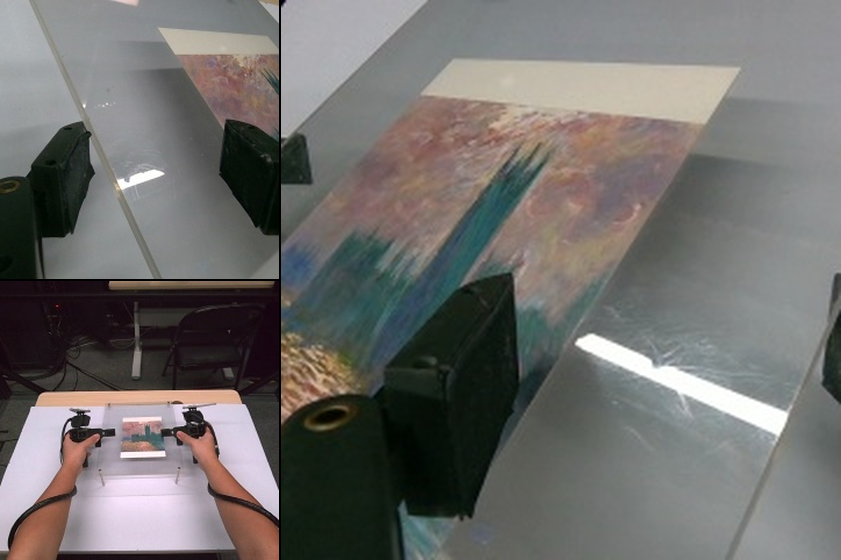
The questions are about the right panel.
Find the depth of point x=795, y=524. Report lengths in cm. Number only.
10.7

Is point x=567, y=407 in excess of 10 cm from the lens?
No.

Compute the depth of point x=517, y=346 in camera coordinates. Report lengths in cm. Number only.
9.1

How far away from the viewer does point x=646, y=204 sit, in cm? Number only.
12.1

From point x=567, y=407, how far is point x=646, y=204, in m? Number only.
0.057

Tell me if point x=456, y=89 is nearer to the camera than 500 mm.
Yes.

